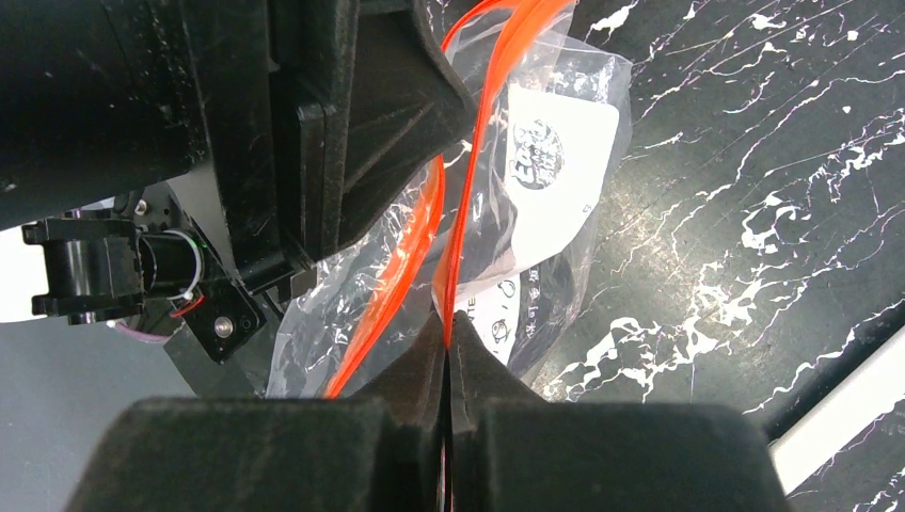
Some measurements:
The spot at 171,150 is 0.310 m above the work surface.
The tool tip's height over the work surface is 0.230 m.
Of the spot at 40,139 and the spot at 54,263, the spot at 40,139 is higher.
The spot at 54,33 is 0.328 m above the work surface.
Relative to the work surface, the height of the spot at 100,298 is 0.126 m.
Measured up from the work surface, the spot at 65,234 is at 0.140 m.
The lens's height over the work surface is 0.372 m.
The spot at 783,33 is 0.000 m above the work surface.
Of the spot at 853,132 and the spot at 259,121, the spot at 853,132 is lower.
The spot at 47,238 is 0.148 m above the work surface.
